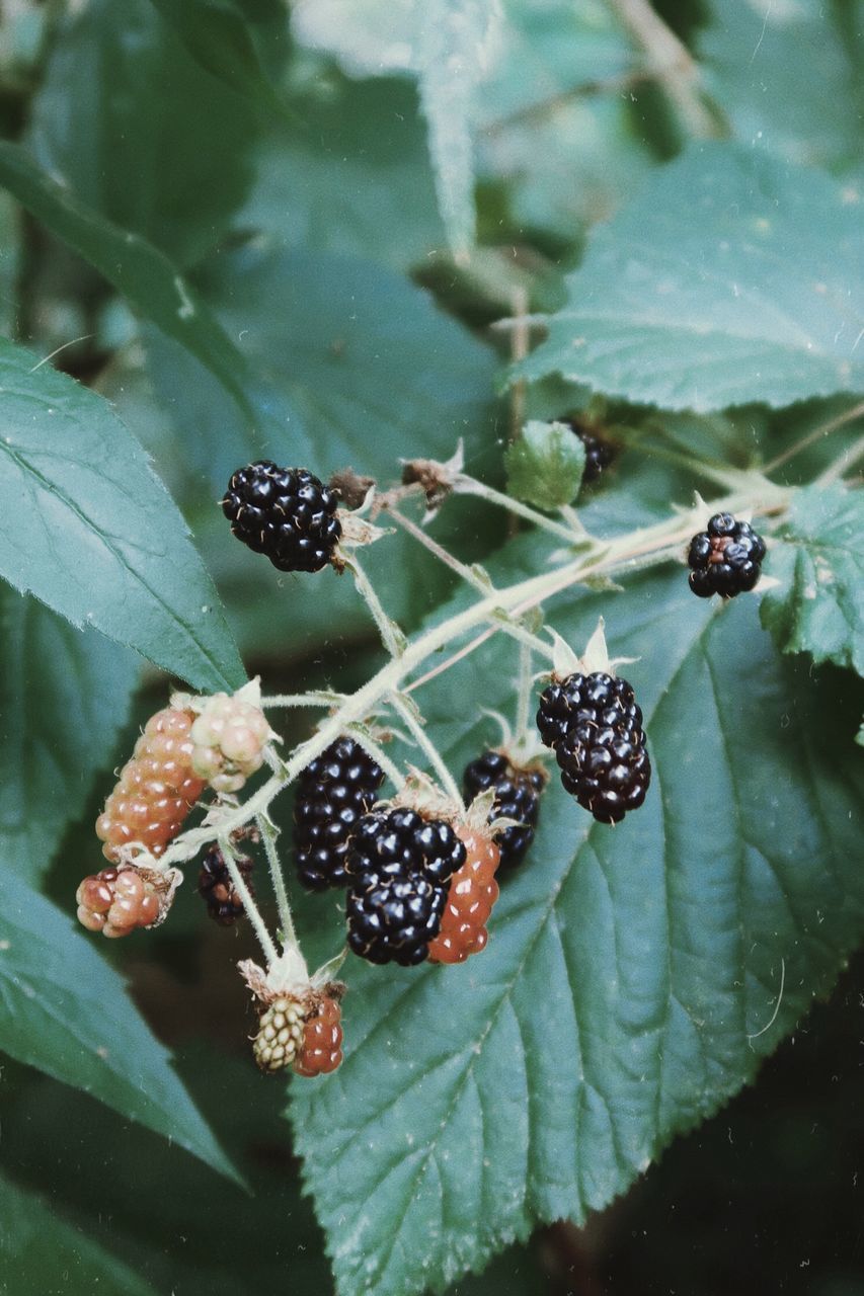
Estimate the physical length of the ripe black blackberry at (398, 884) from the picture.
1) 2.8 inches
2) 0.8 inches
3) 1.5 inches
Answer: 2
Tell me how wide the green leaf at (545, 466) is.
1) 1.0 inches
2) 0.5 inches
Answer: 2
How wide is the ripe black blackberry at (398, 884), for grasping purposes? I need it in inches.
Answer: 0.5 inches
